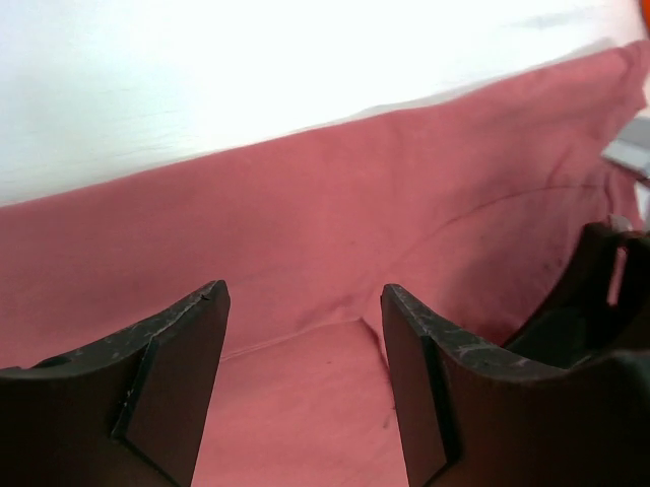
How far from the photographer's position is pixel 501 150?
27.2 cm

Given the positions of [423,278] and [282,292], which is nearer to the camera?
[282,292]

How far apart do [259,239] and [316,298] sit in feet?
0.161

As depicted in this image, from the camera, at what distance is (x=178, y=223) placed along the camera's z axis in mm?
208

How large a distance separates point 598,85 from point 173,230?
321 millimetres

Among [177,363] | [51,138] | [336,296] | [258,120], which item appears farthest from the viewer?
[336,296]

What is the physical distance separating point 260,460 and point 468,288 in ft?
0.568

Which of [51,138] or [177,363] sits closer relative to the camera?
[177,363]

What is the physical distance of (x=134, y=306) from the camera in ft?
0.671

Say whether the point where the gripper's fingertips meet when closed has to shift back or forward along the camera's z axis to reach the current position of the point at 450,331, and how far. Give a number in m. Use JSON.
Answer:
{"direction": "back", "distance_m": 0.053}

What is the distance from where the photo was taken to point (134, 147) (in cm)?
19.7

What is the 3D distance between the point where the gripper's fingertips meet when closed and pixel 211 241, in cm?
8.5

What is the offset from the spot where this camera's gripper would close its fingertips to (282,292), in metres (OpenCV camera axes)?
(-0.015, 0.009, 0.081)

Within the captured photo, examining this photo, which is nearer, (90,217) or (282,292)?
(90,217)

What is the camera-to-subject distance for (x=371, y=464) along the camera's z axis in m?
0.262

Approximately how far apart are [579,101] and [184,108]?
0.915ft

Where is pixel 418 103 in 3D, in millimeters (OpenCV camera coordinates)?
(63, -90, 248)

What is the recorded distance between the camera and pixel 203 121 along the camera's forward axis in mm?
207

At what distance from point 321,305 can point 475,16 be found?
211 millimetres

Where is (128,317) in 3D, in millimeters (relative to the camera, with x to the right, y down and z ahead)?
(-97, 36, 204)

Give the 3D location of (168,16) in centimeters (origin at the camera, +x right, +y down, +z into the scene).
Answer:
(-7.4, -11.5, 19.7)

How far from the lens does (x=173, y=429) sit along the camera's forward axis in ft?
0.319

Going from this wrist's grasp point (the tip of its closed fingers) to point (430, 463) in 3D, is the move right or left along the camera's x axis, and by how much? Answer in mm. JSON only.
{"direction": "right", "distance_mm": 30}

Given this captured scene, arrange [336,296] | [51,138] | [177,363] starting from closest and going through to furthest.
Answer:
[177,363]
[51,138]
[336,296]

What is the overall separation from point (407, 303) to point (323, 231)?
122 mm

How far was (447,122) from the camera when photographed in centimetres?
25.6

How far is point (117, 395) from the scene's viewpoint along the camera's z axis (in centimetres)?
7.1
